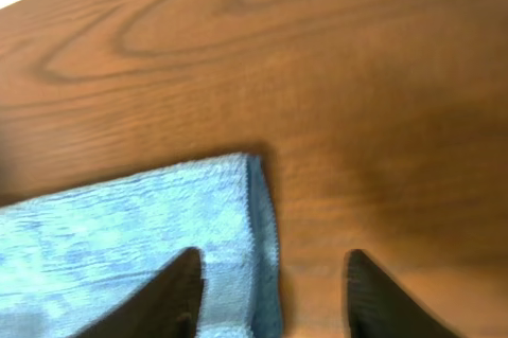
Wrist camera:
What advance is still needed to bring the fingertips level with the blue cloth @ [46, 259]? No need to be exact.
roughly 9 cm
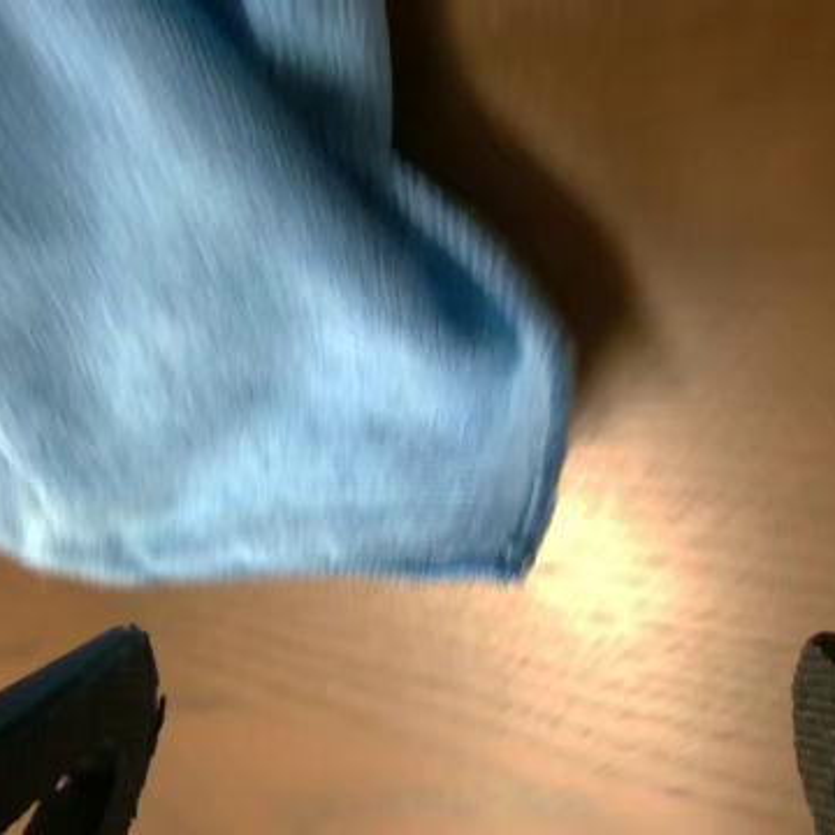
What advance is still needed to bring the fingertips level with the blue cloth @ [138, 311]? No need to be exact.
roughly 8 cm
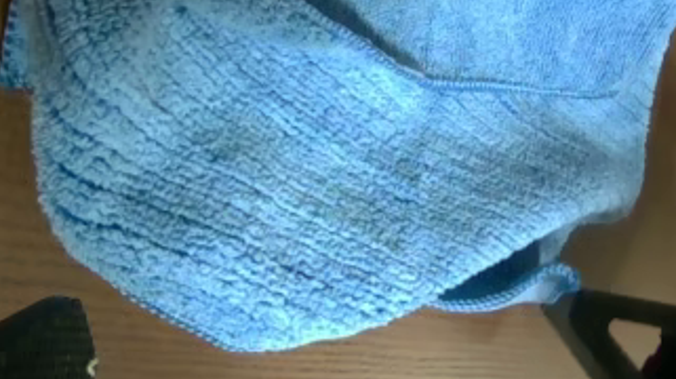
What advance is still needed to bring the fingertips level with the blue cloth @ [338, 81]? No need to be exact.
roughly 11 cm
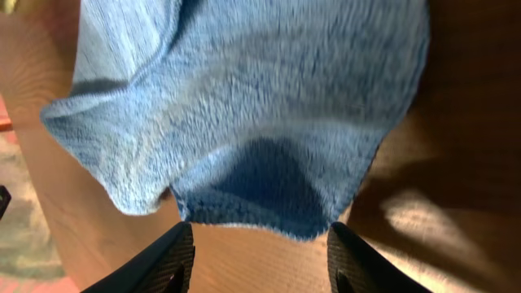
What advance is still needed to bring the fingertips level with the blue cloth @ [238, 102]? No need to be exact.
roughly 3 cm
